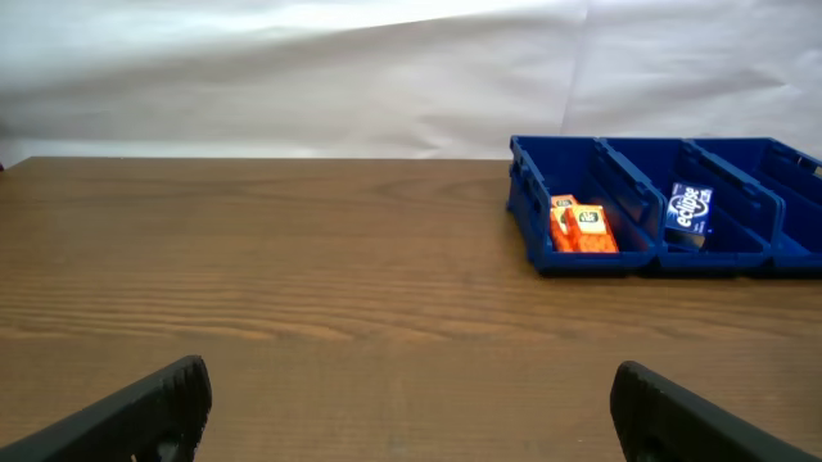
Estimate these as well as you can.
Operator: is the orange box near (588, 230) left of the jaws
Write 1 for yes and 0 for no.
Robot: 0
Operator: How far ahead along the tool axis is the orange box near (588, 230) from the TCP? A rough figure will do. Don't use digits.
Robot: Twenty-eight centimetres
